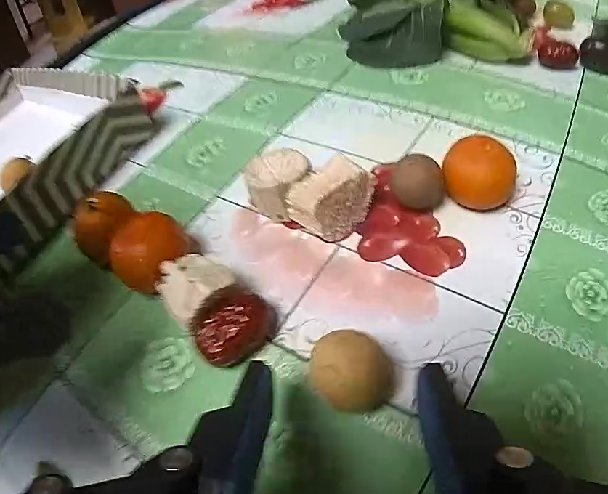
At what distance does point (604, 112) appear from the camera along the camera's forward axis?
203 millimetres

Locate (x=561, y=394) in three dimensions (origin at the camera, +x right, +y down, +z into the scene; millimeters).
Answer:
(81, 47, 119)

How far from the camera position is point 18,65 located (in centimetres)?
297.0

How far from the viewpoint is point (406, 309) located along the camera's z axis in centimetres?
15.0

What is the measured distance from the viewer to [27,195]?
19.3 centimetres

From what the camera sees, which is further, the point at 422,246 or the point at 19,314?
the point at 422,246

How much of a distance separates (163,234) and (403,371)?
9.8 centimetres

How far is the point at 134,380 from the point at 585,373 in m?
0.157

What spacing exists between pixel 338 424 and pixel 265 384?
3.1 cm

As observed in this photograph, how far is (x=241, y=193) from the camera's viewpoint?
203 mm

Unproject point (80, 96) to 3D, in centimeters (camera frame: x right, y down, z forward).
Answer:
(-16.8, -11.1, 29.1)

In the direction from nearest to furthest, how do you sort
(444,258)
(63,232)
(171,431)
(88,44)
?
(171,431) < (444,258) < (63,232) < (88,44)

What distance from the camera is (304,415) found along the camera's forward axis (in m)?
0.133

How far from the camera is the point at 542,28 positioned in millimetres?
276

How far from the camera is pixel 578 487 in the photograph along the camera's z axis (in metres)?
0.065

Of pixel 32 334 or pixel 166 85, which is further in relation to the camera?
pixel 166 85

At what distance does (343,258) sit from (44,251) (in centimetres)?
15.5

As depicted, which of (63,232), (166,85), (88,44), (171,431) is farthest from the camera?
(88,44)

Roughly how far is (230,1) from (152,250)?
13.58 inches

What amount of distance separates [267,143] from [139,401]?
0.454ft

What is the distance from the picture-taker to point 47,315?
0.113 meters

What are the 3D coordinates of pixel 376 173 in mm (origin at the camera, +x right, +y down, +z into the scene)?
(32, -33, 194)
